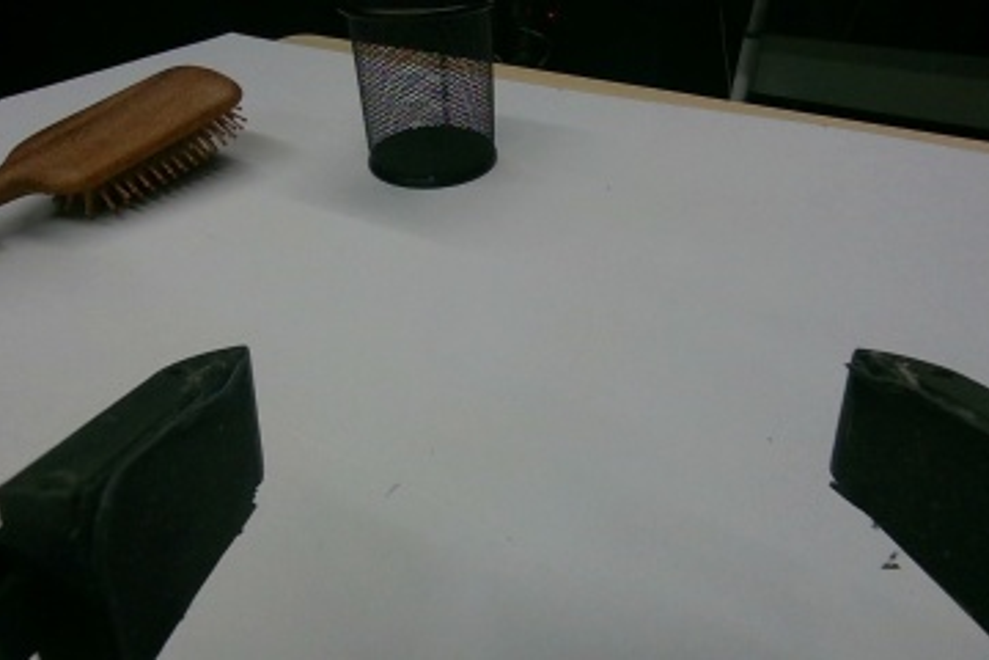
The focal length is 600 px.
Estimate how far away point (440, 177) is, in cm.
35.8
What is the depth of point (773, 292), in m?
0.273
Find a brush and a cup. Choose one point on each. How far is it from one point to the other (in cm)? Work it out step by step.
Brush: pixel (114, 152), depth ~ 32.6 cm
Cup: pixel (421, 42), depth ~ 30.6 cm
Offset across the image ~ 17.9 cm
Depth offset = 32.6 - 30.6 = 2.0 cm
Straight-line distance = sqrt(offset across the image**2 + depth offset**2) = sqrt(17.9**2 + 2.0**2) = 18.0 cm
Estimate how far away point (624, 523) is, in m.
0.186
